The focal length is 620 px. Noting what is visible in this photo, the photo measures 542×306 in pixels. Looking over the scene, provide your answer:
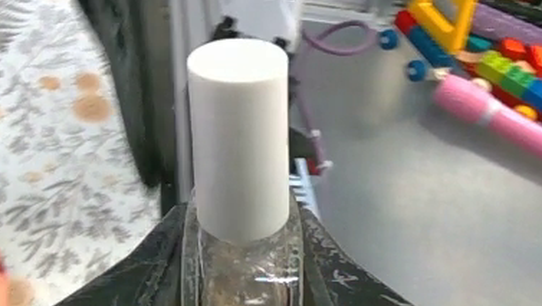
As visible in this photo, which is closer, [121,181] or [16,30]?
[121,181]

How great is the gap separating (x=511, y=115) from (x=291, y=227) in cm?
68.3

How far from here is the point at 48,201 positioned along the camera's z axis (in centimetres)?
53.1

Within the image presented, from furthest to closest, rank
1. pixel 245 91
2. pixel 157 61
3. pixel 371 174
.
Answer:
pixel 371 174 → pixel 157 61 → pixel 245 91

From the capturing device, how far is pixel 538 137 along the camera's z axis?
0.72 metres

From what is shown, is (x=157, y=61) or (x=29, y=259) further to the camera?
(x=29, y=259)

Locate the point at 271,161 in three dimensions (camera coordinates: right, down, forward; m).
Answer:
(0.000, 0.001, 0.098)

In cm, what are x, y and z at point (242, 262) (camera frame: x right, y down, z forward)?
(-0.5, 1.8, 10.4)

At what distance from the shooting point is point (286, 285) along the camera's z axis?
10.5 centimetres

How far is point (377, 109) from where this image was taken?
0.74 m

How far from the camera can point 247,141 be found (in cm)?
9.4

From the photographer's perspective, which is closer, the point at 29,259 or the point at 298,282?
the point at 298,282

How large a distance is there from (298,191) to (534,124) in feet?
1.03

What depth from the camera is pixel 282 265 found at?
10.6cm

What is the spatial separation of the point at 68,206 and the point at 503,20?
0.65 meters

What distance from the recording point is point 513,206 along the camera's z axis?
0.68 meters

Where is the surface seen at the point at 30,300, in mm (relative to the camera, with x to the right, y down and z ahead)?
(-183, 113, 465)

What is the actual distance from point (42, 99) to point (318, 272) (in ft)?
1.87

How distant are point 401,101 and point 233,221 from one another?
68.5cm

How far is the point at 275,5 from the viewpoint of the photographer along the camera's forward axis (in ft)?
1.63

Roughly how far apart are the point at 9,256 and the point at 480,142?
1.755 feet

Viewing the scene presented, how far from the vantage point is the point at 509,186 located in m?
0.71

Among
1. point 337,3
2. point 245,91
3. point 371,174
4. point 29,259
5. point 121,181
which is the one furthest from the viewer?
point 337,3
